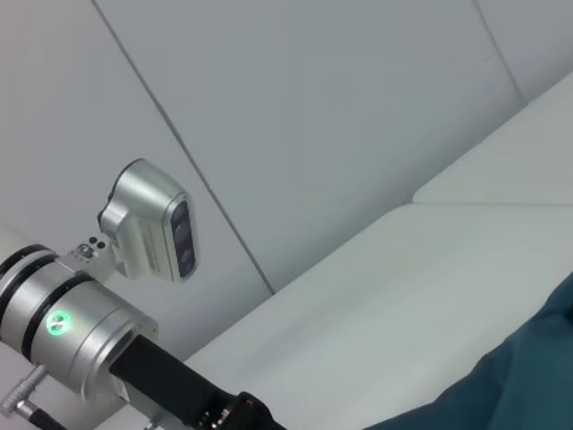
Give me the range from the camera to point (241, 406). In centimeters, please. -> 46.0 centimeters
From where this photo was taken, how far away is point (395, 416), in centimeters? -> 53.2 centimeters
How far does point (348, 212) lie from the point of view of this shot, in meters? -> 0.971 meters
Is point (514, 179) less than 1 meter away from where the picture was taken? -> Yes
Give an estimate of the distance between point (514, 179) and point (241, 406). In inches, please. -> 17.8 inches
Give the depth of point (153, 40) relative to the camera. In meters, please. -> 0.872 meters
